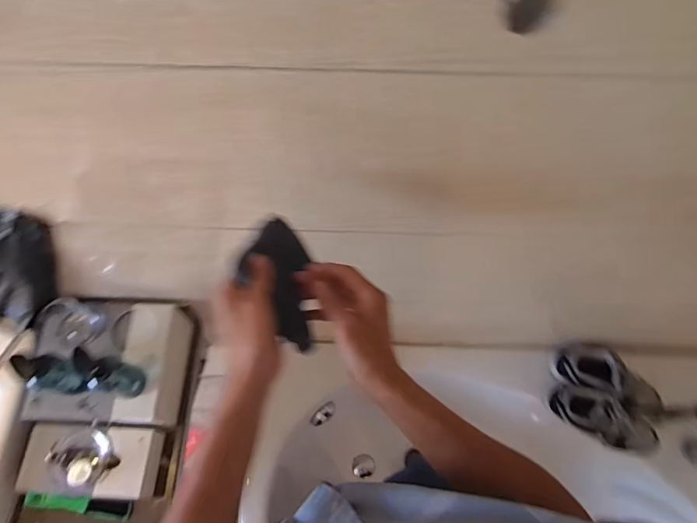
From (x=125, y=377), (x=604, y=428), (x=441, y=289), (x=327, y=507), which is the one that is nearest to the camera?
(x=327, y=507)

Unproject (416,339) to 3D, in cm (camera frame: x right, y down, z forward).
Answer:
(25.4, 29.1, 173.0)

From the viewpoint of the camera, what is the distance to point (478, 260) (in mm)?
1477

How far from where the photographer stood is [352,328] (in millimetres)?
454

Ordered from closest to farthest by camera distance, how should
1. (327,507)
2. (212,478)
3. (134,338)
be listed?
(212,478) < (327,507) < (134,338)

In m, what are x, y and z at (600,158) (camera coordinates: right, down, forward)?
(0.587, -0.240, 1.080)

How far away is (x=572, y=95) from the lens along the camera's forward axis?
1.078 meters

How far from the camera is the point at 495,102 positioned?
128.5cm

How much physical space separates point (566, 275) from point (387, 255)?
1.972ft

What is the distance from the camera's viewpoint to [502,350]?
4.934 ft

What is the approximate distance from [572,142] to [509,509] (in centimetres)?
101.5

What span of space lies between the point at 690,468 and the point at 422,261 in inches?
35.40

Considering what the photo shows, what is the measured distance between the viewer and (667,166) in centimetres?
92.8

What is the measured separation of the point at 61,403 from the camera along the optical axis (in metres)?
0.888

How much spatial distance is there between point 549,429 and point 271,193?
111.8 centimetres

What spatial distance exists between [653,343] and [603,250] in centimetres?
24.5

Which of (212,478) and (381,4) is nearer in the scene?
(381,4)

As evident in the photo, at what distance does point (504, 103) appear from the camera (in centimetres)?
126.5

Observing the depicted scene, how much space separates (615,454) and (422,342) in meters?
0.701

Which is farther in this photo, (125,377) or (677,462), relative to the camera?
(677,462)

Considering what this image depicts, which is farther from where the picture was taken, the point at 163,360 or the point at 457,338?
the point at 457,338

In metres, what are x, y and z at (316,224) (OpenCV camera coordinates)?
(-0.111, -0.130, 1.629)

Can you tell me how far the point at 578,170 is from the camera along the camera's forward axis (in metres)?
1.149
